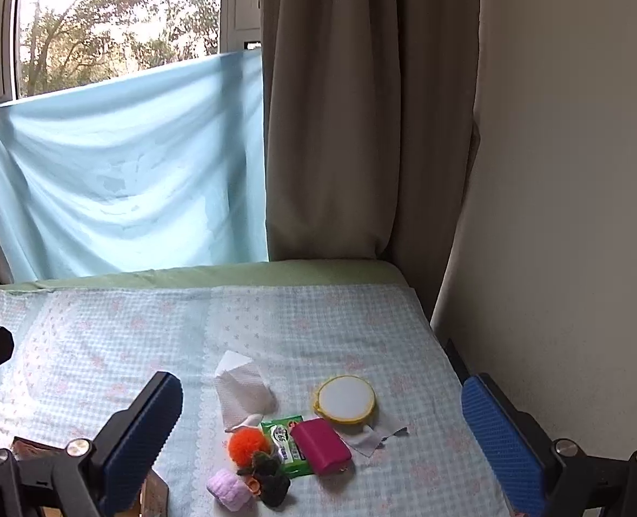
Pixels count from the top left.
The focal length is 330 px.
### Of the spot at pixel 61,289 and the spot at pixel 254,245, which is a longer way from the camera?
the spot at pixel 254,245

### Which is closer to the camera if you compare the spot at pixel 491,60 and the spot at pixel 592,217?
the spot at pixel 592,217

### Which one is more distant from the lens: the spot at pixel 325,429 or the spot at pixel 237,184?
the spot at pixel 237,184

